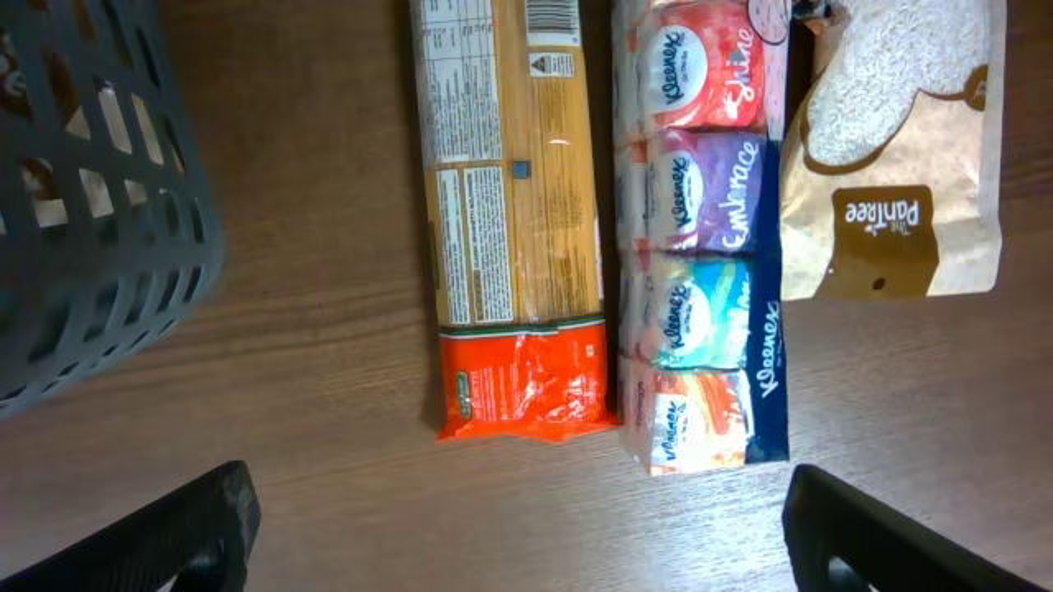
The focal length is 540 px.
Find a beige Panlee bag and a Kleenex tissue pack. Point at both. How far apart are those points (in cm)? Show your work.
Beige Panlee bag: at (897, 150), depth ≈ 29.3 cm
Kleenex tissue pack: at (700, 247), depth ≈ 23.9 cm
Gap across the image ≈ 14.1 cm
Depth gap = 29.3 − 23.9 = 5.4 cm
Total distance = √(gap across the image² + depth gap²) = √(14.1² + 5.4²) = 15.1 cm
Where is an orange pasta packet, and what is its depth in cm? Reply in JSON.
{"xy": [507, 216], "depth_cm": 25.8}
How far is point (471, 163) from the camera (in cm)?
25.4
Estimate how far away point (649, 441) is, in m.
0.254
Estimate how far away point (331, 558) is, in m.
0.299
